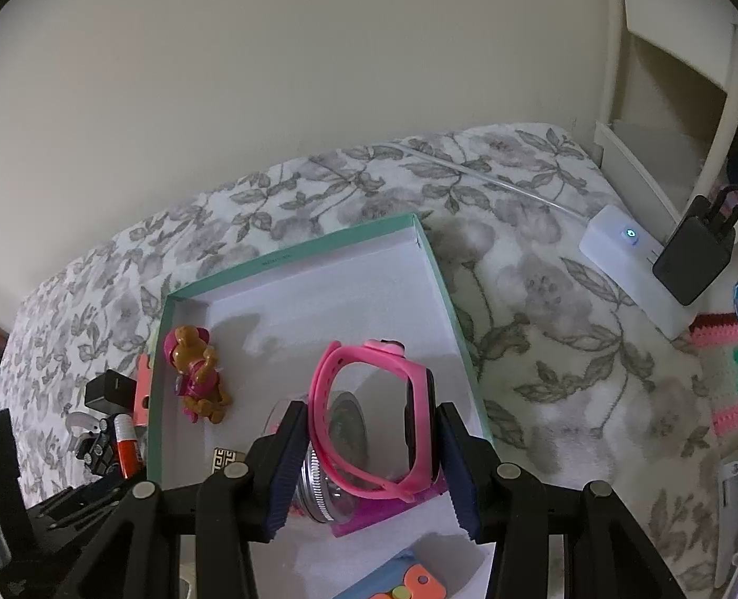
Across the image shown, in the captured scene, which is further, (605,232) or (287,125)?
(287,125)

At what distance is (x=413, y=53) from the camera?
28.7 centimetres

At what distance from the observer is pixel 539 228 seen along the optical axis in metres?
0.246

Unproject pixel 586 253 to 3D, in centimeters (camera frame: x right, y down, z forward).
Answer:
(17.8, -4.1, 22.0)

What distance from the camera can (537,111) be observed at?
330 mm

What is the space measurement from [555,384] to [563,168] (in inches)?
9.47

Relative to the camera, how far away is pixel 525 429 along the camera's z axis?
0.556 ft

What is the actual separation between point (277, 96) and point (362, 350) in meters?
0.347

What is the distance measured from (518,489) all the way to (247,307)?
0.811ft

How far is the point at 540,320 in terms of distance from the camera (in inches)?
8.06

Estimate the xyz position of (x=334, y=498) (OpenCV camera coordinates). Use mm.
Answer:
(-16, 94, 131)

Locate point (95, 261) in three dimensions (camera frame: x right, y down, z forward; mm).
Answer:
(-479, -78, 416)

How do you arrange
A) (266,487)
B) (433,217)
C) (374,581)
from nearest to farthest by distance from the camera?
(266,487), (374,581), (433,217)

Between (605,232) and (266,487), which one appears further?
(605,232)

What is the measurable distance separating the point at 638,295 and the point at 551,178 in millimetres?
151

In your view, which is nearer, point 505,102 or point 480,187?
point 480,187

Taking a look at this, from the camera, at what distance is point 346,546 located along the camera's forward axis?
0.151 m

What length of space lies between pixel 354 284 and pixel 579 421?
19.0 centimetres

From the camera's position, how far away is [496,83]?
0.308 metres

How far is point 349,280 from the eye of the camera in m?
0.253

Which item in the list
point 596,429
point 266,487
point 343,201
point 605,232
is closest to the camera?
point 266,487

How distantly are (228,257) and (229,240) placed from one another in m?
0.031

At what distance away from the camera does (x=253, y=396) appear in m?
0.219
